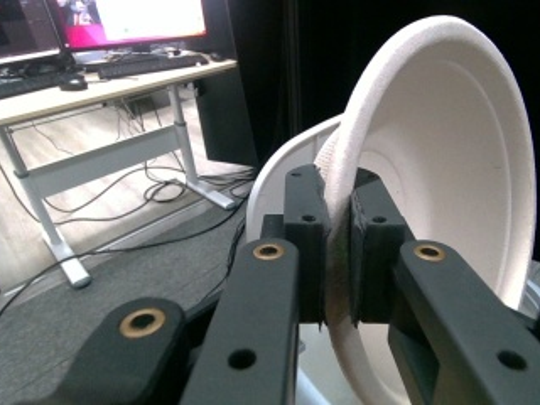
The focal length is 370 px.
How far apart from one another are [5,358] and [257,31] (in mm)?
1505

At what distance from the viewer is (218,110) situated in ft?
6.433

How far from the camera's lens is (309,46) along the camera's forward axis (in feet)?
4.402

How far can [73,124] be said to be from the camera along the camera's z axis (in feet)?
10.654

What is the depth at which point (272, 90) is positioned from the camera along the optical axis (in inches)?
67.68

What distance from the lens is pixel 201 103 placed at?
202.6 cm

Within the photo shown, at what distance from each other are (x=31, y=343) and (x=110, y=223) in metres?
0.718

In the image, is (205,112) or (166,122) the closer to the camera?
(205,112)

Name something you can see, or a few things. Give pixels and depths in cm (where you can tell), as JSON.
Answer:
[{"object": "bowl", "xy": [444, 169]}, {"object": "desk", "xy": [115, 83], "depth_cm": 144.1}]

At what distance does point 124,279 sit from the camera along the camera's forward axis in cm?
160.2

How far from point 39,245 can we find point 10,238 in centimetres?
18.6

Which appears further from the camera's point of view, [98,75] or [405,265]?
[98,75]

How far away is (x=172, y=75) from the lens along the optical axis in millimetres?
1500

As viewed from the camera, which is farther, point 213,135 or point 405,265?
point 213,135

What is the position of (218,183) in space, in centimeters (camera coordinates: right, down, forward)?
(-30.0, -11.6, 222.5)

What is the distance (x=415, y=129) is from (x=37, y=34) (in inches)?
69.44

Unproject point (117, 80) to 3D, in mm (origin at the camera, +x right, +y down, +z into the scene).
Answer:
(-592, -479, 1490)

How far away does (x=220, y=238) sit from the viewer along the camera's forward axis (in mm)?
1786
